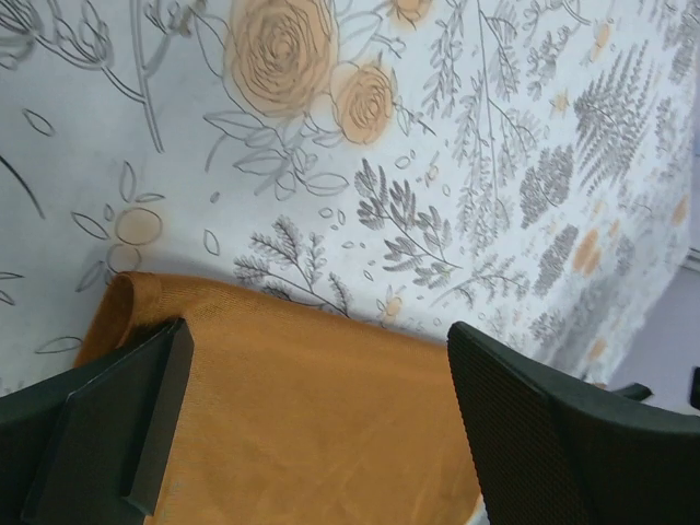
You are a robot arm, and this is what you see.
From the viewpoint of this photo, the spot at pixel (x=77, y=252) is 116 mm away.
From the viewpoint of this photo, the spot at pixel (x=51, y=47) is 96 mm away.
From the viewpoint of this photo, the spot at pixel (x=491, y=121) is 226 mm away.
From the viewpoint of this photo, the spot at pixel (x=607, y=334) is 628 mm away.
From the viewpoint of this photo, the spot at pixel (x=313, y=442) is 231 mm away.
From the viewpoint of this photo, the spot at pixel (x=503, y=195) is 266 mm away.
